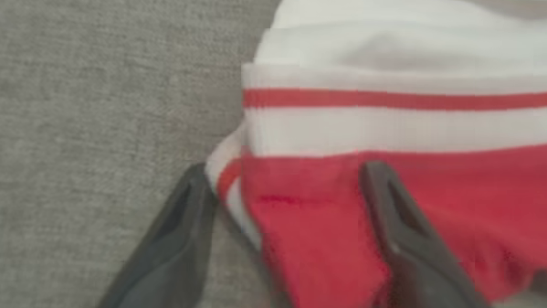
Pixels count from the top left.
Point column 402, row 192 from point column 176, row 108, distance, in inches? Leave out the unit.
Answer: 2.0
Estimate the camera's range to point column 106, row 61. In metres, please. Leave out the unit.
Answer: 0.103
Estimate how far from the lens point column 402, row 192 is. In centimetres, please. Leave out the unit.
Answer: 9.0
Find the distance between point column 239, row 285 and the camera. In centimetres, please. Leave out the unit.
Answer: 8.7
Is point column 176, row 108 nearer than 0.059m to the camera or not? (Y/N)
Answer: N
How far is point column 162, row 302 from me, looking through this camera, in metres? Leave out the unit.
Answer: 0.072
